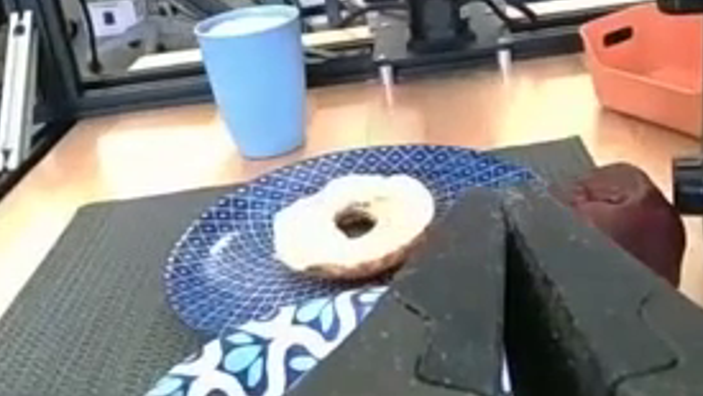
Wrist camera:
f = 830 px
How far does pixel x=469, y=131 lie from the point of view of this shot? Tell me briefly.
Looks like 615 mm.
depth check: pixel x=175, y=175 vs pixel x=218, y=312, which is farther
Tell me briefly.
I'd go with pixel x=175, y=175.
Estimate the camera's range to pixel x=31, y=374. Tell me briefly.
Somewhere near 435 mm.
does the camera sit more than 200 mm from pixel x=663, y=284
No.
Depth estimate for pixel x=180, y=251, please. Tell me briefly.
Estimated at 478 mm.
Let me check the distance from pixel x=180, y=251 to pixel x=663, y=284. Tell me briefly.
Roughly 422 mm in a straight line.
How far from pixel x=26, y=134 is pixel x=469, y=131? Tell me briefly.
Around 379 mm.
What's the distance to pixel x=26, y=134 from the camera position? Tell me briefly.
Roughly 722 mm.
